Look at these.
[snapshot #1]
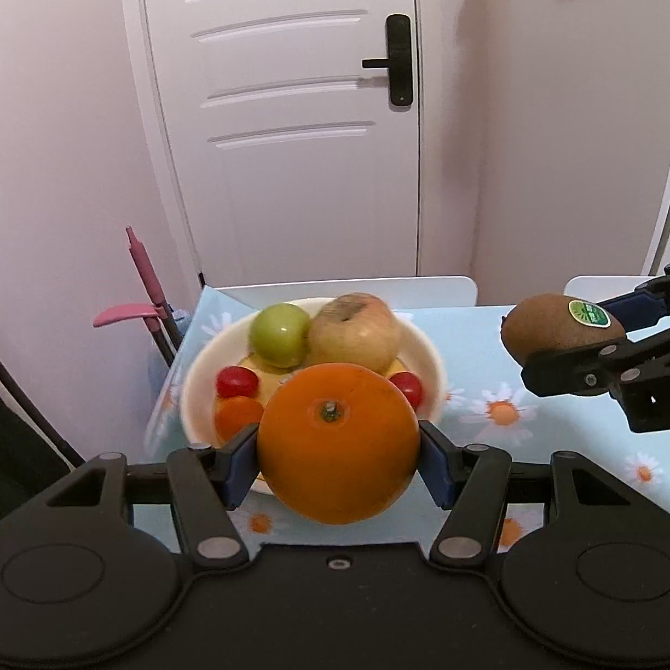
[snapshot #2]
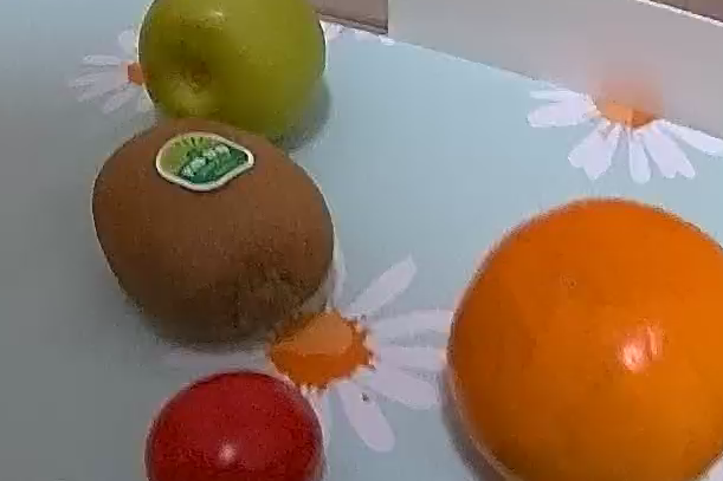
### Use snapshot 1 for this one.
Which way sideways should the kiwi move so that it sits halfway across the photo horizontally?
left

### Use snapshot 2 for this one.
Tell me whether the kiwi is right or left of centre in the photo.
left

